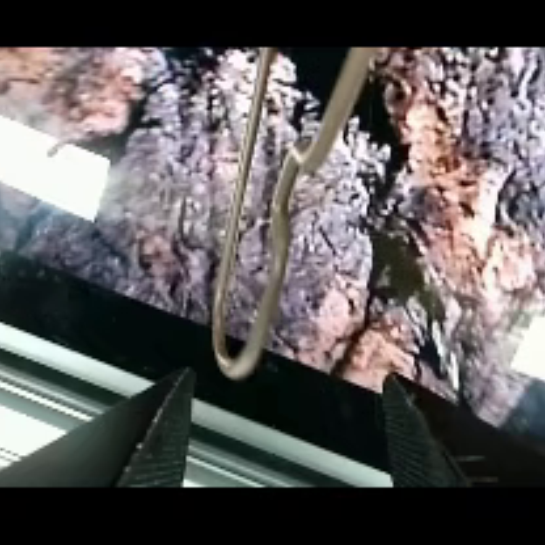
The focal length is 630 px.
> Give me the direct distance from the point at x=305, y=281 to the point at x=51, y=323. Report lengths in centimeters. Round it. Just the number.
12
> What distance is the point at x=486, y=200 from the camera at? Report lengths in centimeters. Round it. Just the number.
22
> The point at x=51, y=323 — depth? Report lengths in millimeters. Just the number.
280
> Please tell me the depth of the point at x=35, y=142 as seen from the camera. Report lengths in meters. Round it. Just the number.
0.25
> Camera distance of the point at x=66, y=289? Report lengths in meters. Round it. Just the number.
0.27
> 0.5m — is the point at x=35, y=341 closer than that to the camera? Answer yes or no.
Yes.
